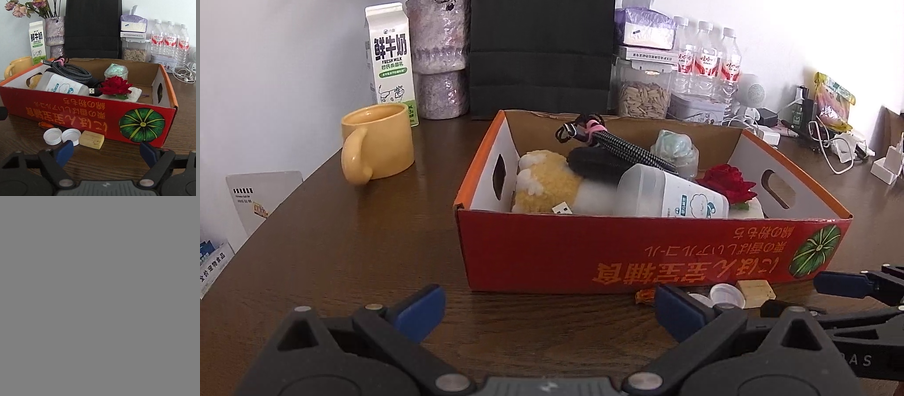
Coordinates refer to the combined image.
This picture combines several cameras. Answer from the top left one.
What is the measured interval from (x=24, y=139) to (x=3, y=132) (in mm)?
64

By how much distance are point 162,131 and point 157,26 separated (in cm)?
55.4

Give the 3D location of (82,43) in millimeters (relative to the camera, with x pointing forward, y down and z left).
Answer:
(587, -249, 71)

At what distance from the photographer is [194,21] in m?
0.463

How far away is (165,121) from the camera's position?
0.152 meters

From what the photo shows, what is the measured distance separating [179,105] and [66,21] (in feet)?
1.904

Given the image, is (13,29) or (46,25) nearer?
(46,25)

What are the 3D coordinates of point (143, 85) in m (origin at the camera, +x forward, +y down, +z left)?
(0.371, -0.037, -0.126)

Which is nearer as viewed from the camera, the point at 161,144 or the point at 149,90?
the point at 161,144

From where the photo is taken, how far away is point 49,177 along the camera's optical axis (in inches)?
2.35

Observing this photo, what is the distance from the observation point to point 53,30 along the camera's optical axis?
58.4 cm

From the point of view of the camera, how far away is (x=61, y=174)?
60mm

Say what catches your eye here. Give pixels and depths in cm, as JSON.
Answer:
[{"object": "tan block", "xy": [91, 140], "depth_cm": 18.5}]

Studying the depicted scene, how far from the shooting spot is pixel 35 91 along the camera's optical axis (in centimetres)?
19.6

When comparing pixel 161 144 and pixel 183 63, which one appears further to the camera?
pixel 183 63

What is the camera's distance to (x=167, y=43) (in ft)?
1.720

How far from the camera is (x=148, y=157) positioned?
3.83 inches

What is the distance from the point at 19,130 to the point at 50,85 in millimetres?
104
